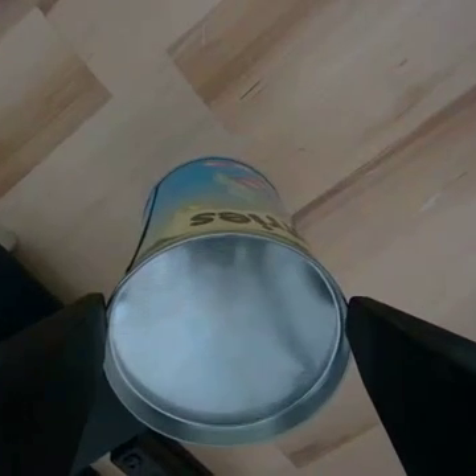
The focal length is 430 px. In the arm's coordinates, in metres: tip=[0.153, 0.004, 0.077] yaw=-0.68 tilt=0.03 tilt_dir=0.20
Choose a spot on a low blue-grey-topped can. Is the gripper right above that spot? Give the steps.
Low blue-grey-topped can: at (226, 357)
Spot straight below the gripper: (233, 307)
Gap right in the image ≈ -0.002 m
Gap up in the image ≈ -0.015 m
Image right, in the arm's axes = (cos(yaw), sin(yaw)) = (cos(-0.68), sin(-0.68)) = (0.778, -0.629)
Image up, in the arm's axes = (-sin(yaw), cos(yaw)) = (0.629, 0.778)
Move = gap right * image right + gap up * image up = -0.002 * (0.778, -0.629) + (-0.015) * (0.629, 0.778) = (-0.011, -0.010) m
New position = tip + move = (0.153, 0.004) + (-0.011, -0.010) = (0.142, -0.006) m
Distance to move = sqrt((-0.011)^2 + (-0.010)^2) = 0.015 m
Lined up (within 0.02 m)? 0.015 < 0.02, so yes
